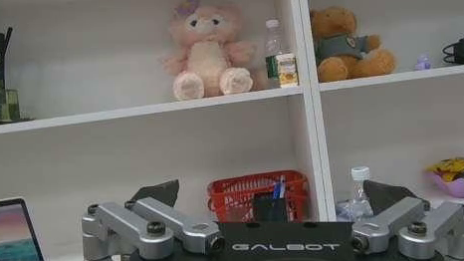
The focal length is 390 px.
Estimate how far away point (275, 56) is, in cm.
98.7
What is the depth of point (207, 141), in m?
1.117
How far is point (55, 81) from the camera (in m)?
1.090
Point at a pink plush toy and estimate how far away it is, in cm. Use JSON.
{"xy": [208, 70], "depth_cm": 97.1}
